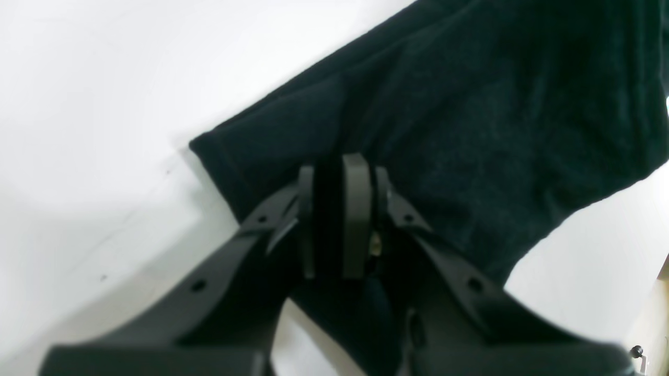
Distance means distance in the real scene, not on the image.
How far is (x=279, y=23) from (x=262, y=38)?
10mm

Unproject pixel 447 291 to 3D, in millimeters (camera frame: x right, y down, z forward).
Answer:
(23, 22, 62)

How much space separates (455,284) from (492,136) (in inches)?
4.33

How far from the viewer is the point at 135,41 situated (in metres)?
0.099

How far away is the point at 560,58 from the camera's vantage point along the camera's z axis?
6.24 inches

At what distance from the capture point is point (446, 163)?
136 millimetres

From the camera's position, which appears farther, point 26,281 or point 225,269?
point 26,281

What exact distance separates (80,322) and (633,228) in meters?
0.326

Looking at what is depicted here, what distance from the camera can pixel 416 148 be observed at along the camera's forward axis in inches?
5.18

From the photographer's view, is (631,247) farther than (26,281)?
Yes

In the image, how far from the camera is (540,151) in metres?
0.158

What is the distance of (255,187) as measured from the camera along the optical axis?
108mm

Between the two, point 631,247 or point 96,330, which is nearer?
point 96,330

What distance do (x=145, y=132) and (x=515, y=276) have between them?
0.679ft

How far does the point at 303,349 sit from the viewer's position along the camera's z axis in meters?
0.120

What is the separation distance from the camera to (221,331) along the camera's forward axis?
0.059 meters

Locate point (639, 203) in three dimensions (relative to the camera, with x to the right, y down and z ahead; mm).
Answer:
(221, 9, 205)
